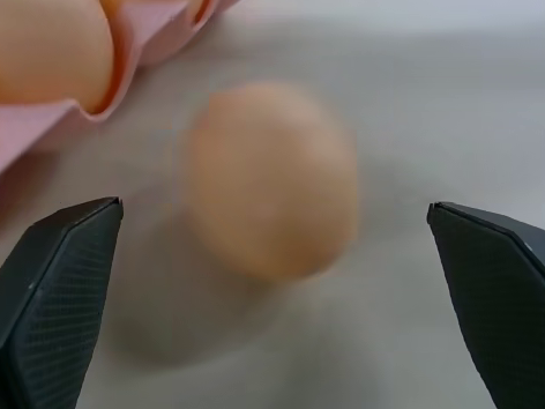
Question: From where the camera sits, does the spot at pixel column 90, row 205 lie nearer than the spot at pixel column 325, row 314?
Answer: Yes

Question: If I drew a straight line from the spot at pixel column 325, row 314 to the spot at pixel column 46, row 98, how long would it be?
Answer: ~3.3 inches

Question: Estimate the true distance between the spot at pixel column 98, row 51 and the spot at pixel column 326, row 253.
Answer: ~2.7 inches

